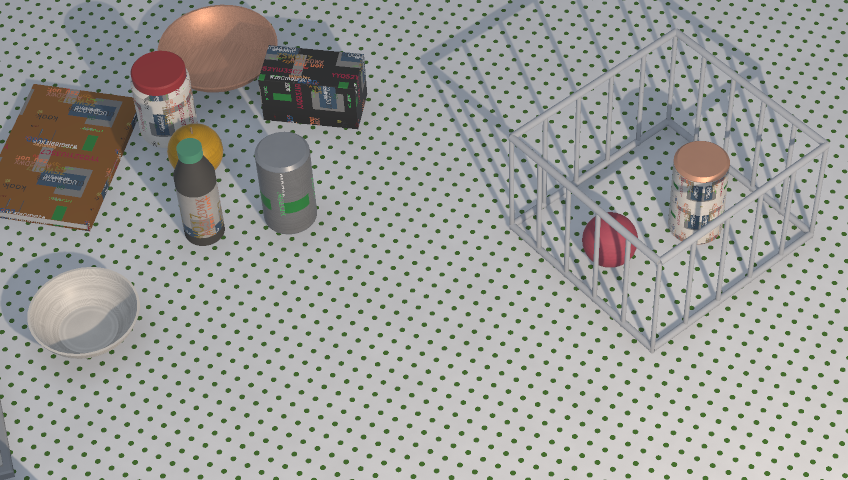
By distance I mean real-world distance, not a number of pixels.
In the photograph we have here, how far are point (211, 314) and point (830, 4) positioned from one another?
0.94 m

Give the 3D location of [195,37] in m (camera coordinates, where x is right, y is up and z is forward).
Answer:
(-0.305, 0.271, 2.664)

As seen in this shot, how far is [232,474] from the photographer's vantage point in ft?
7.32

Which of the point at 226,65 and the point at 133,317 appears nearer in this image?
the point at 133,317

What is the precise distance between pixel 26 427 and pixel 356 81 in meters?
0.60

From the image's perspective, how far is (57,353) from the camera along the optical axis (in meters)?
2.30

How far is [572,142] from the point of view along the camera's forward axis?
2534 millimetres

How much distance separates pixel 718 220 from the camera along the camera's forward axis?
2.22 m

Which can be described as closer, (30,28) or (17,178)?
(17,178)

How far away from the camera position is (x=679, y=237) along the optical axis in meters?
2.42

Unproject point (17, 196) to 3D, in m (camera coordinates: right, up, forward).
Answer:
(-0.508, 0.054, 2.493)

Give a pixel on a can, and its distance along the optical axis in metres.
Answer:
(286, 182), 2.375 metres

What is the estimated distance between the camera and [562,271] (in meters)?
2.39

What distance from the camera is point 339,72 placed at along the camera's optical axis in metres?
2.52

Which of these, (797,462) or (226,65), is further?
(226,65)

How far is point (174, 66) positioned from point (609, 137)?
0.55 metres

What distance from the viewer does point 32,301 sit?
2.35 m

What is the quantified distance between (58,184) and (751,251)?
0.86 m
